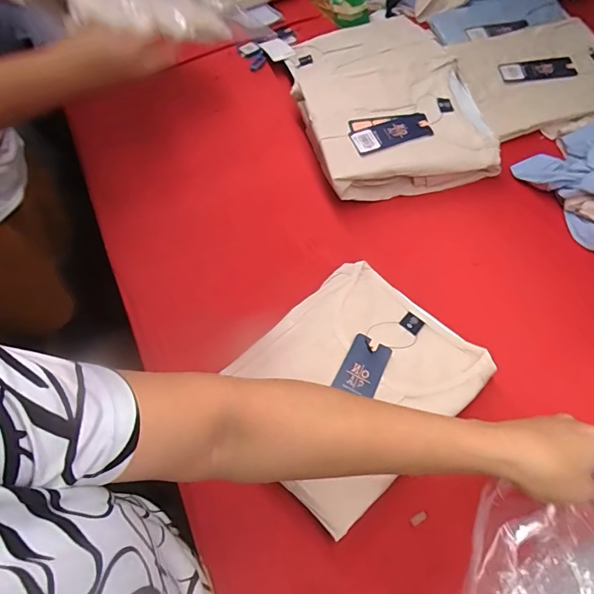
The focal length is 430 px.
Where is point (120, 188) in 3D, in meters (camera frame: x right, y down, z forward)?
(-0.308, -0.189, 0.742)

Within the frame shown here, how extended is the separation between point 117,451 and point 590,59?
0.913 metres

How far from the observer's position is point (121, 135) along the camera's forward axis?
28.12 inches

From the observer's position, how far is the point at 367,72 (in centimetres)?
69.7

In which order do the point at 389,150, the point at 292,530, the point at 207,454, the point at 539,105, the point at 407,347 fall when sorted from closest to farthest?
1. the point at 207,454
2. the point at 292,530
3. the point at 407,347
4. the point at 389,150
5. the point at 539,105

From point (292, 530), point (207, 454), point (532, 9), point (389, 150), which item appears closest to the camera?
point (207, 454)

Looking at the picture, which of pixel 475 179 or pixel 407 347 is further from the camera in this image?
pixel 475 179

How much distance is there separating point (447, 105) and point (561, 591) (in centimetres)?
62.8

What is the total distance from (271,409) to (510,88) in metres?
0.716

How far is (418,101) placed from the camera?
66.0cm

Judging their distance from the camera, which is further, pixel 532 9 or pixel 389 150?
pixel 532 9

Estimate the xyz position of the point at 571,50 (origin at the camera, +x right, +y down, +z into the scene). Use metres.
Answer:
(0.472, -0.423, 0.731)

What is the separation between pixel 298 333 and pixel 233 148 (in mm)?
382

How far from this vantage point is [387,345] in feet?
1.650

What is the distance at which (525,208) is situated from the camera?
2.012 ft

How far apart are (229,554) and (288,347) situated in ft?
0.715

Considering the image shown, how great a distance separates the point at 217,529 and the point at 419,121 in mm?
598

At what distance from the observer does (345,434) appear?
0.304m

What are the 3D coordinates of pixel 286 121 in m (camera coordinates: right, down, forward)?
(-0.019, -0.301, 0.728)

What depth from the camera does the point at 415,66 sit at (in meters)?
0.704

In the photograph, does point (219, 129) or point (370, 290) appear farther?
point (219, 129)

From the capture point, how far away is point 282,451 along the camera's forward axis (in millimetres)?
301

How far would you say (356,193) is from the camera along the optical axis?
623 millimetres
